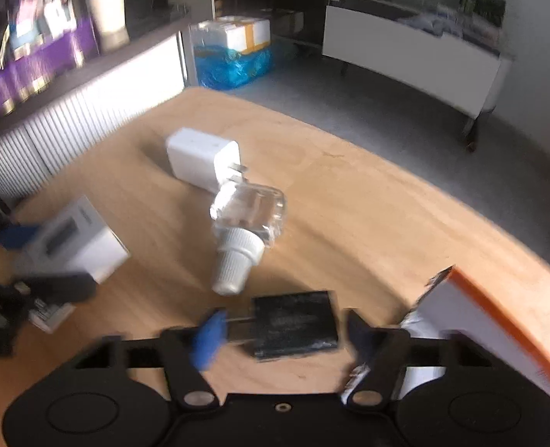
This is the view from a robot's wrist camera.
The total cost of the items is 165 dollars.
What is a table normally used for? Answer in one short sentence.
It is used for putting things on or working at.

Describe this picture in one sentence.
Several small items lie on a wooden tabletop, with black gripper parts at the edge of the view and a grey floor behind.

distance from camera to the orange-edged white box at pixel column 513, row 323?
0.096 m

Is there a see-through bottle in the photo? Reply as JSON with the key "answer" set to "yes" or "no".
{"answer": "yes"}

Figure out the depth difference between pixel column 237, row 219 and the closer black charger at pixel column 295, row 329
0.029 m

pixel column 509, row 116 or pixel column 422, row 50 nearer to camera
pixel column 422, row 50

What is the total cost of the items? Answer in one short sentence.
The total cost is 165 dollars.

